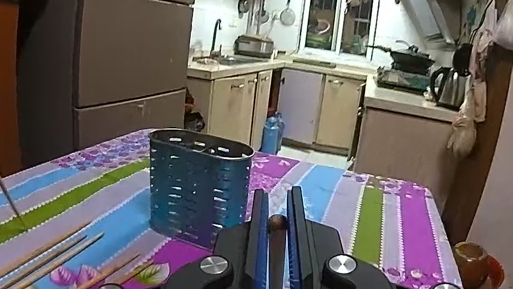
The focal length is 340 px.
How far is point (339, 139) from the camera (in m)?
3.096
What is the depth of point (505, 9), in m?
1.085
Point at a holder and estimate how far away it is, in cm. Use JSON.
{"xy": [199, 185], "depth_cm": 41.8}
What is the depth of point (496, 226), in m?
1.211
